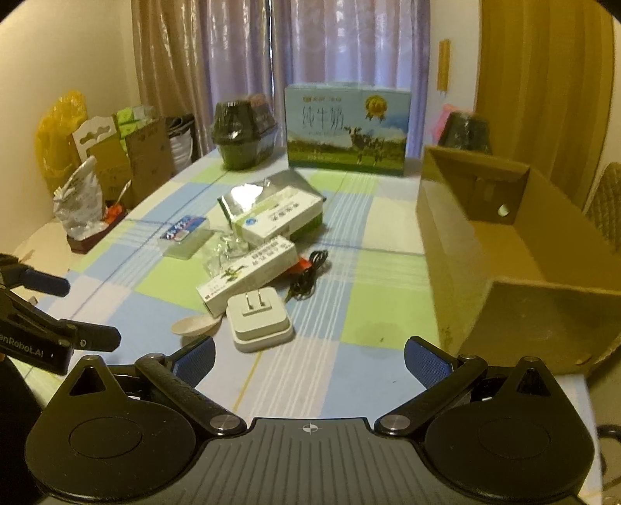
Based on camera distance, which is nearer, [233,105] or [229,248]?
[229,248]

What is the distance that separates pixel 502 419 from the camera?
0.050m

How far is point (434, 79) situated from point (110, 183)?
59.57 inches

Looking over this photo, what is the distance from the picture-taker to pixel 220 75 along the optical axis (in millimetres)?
1355

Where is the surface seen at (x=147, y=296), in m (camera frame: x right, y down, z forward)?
(-0.220, 0.038, 0.354)

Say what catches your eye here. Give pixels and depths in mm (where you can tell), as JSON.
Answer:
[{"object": "bigger box", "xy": [278, 219], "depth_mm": 391}, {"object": "black cord", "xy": [308, 274]}, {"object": "long box", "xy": [248, 272], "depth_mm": 329}, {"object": "silver bag", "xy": [248, 192], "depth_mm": 460}, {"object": "little spoon", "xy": [194, 325], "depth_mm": 299}, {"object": "white plug", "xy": [259, 317], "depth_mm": 289}]

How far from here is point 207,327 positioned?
11.86 inches

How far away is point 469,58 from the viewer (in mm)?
571

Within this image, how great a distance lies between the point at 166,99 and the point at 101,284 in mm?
1752

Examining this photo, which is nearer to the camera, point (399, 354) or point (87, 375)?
point (87, 375)

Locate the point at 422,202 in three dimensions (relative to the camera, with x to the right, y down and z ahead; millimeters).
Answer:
(182, -106, 433)

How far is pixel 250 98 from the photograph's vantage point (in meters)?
0.598

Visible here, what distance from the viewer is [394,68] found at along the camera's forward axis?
3.810 feet

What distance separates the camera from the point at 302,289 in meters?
0.354

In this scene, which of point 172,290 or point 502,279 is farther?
point 172,290

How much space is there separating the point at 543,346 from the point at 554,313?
0.155 ft

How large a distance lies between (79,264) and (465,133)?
2.570ft

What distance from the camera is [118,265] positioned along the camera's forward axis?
411mm
